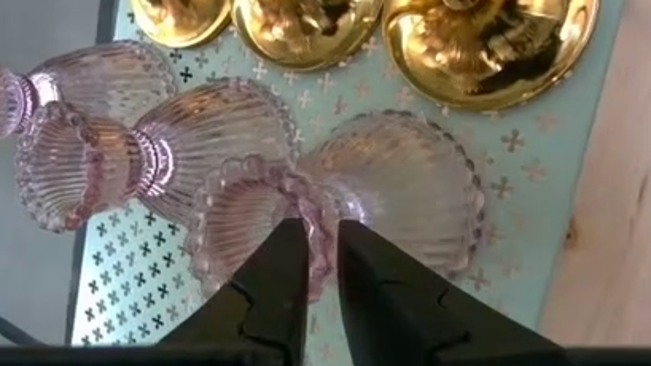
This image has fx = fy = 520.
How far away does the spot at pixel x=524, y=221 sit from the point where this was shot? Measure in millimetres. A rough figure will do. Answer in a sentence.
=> Its depth is about 183 millimetres.
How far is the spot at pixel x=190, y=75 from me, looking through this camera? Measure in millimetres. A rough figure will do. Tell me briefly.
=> Looks like 232 millimetres.
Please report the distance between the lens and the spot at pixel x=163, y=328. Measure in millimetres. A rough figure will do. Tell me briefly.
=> Approximately 253 millimetres.
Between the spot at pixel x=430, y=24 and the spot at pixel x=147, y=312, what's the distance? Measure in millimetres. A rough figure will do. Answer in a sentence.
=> I'd say 191 millimetres.
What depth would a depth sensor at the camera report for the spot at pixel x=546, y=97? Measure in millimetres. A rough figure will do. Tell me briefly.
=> Depth: 176 millimetres.
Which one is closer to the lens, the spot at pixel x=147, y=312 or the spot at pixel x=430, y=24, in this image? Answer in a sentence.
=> The spot at pixel x=430, y=24 is closest.
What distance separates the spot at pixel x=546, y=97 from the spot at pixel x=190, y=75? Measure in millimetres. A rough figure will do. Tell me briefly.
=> Roughly 148 millimetres in a straight line.
